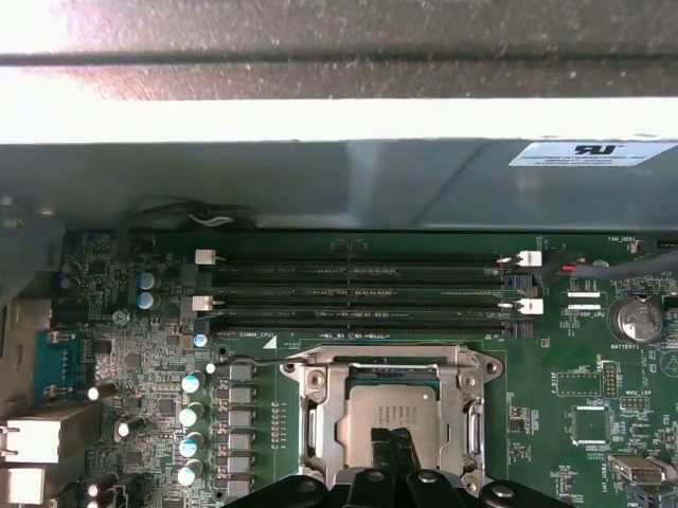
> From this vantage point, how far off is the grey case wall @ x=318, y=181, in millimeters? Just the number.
138
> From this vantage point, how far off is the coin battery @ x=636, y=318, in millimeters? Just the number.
190
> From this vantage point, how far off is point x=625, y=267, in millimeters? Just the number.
149
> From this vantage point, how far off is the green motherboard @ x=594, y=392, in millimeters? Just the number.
194
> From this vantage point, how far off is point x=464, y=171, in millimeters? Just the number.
109
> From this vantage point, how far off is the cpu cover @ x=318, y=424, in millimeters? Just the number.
189
